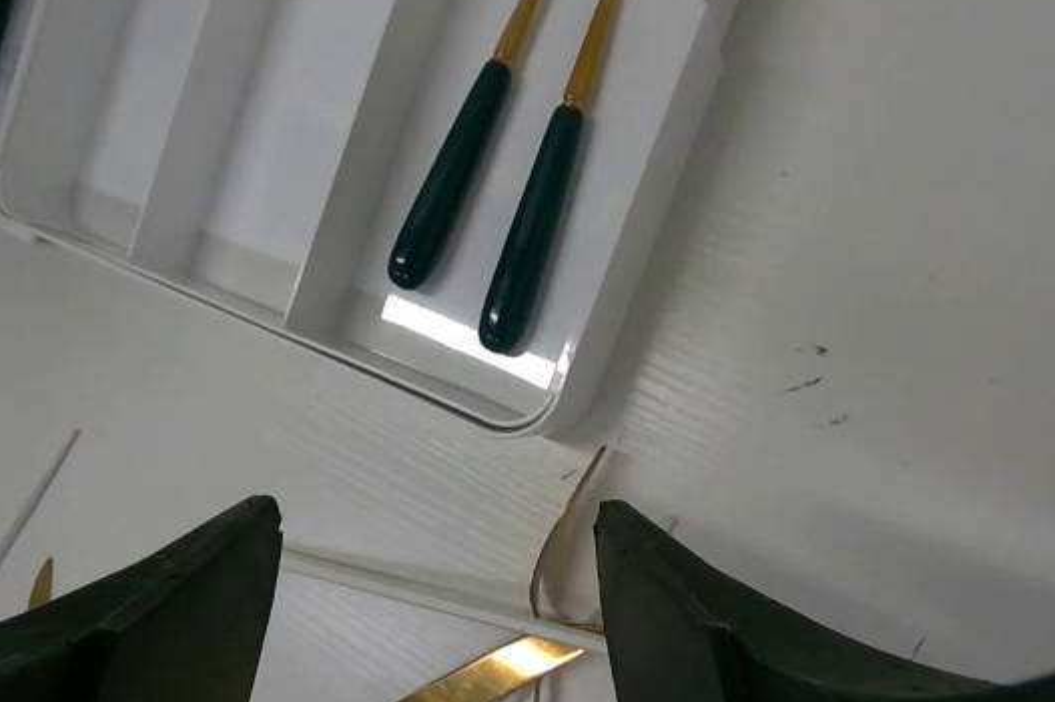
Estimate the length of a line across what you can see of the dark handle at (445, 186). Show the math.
Physical size ~ 8.3 cm
Endpoints: (401, 285), (502, 64)
Size in pixels = sqrt((502 - 401)**2 + (285 - 64)**2) = 243 px
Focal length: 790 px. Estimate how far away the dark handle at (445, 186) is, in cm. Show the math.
Depth = focal length * physical size / size in pixels = 790 * 8.3 / 243 = 27.0 cm
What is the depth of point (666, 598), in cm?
9.5
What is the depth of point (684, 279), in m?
0.26
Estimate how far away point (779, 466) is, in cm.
24.4
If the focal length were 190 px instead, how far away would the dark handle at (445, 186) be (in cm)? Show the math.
Depth = focal length * physical size / size in pixels = 190 * 8.3 / 243 = 6.5 cm
